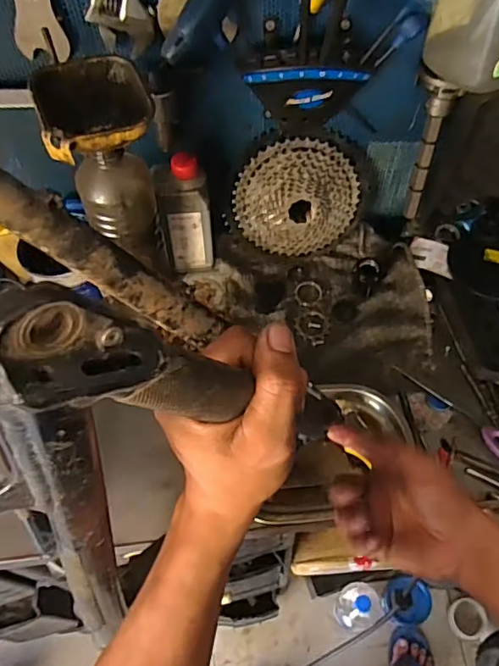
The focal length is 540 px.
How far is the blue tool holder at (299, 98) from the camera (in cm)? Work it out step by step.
Edge pixels: (242, 77), (371, 77)
Physical size ≈ 14.1 cm
Size in the image = 371 - 242 = 129 px
Depth = focal length * physical size / size in the image = 540 * 14.1 / 129 = 59.0 cm
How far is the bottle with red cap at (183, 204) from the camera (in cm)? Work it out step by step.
Edge pixels: (175, 153), (194, 272)
Physical size ≈ 15.4 cm
Size in the image = sqrt((194 - 175)^2 + (272 - 153)^2) = 121 px
Depth = focal length * physical size / size in the image = 540 * 15.4 / 121 = 68.7 cm
